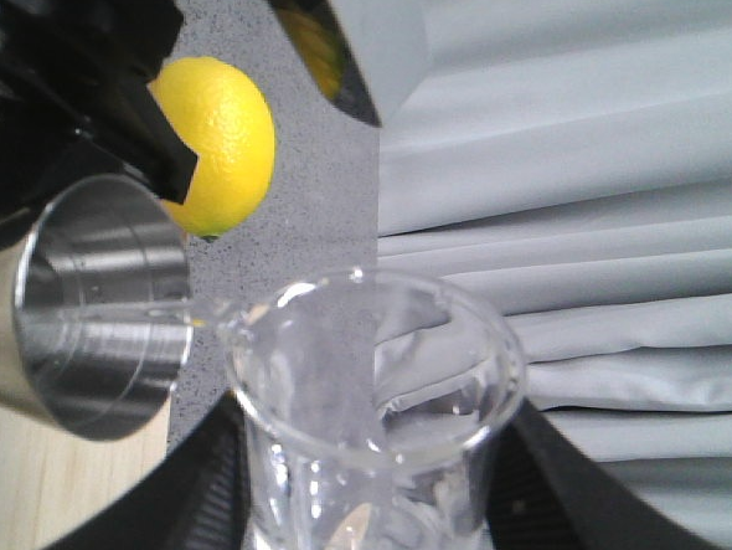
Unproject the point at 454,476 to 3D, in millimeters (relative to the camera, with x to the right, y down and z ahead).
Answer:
(15, 35, 107)

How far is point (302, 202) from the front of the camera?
0.51m

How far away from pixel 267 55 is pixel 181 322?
387 mm

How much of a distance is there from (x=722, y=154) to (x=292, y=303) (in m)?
0.54

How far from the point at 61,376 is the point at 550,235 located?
54.9 cm

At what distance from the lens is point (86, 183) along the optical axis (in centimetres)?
10.2

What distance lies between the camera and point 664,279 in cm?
53.8

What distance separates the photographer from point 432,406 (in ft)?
0.53

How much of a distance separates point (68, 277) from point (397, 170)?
22.94 inches

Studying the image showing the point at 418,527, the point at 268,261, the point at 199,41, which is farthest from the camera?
the point at 268,261

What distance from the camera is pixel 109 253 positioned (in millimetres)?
121

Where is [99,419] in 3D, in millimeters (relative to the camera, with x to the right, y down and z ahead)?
(-47, 26, 110)

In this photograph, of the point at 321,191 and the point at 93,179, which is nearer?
the point at 93,179

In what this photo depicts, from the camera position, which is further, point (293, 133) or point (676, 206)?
point (676, 206)

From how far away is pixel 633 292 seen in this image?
55.3cm

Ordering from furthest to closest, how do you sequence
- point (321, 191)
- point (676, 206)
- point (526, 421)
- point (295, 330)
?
point (676, 206) → point (321, 191) → point (295, 330) → point (526, 421)

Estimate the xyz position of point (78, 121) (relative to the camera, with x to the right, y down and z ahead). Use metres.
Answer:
(-0.066, -0.035, 0.142)

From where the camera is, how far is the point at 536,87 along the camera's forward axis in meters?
0.67

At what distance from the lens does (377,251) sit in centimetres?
66.1

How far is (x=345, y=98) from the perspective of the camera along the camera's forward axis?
5.71 inches

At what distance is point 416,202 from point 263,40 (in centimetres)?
25.5

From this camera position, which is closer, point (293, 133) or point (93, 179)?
point (93, 179)

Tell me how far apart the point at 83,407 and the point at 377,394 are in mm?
84
